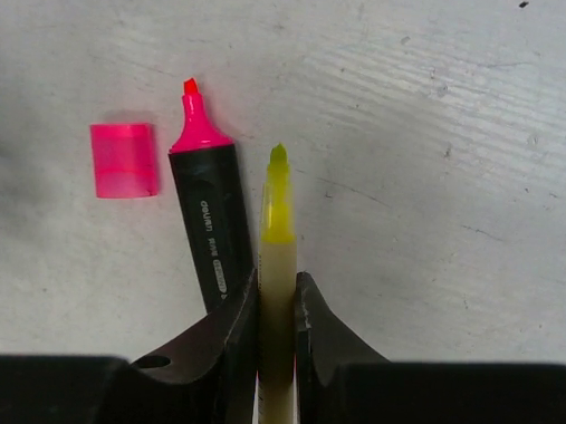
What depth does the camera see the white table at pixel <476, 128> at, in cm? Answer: approximately 16.0cm
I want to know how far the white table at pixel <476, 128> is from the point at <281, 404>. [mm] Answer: approximately 118mm
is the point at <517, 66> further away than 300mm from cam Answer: no
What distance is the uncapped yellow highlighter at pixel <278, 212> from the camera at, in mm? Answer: approximately 120mm
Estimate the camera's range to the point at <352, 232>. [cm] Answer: approximately 17.7cm
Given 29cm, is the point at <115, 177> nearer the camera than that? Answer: yes
